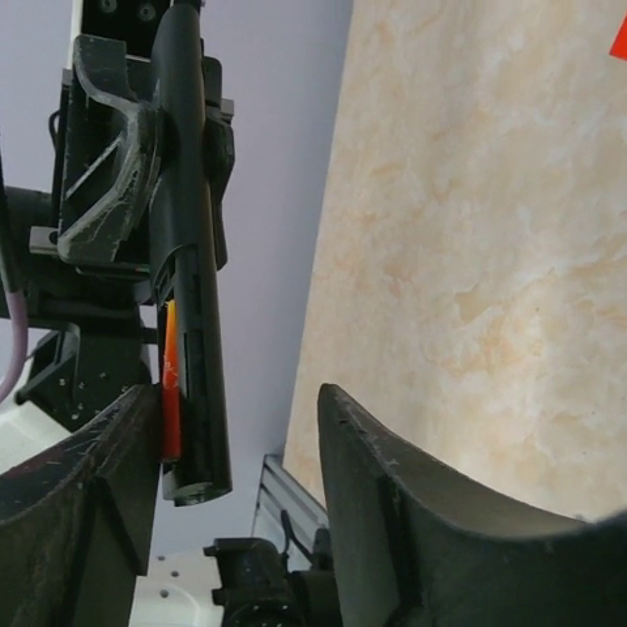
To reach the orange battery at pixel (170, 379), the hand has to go left.
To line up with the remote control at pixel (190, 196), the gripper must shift left.
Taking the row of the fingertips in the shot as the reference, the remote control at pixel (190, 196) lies above it.
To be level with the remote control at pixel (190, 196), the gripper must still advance 4.3 cm.
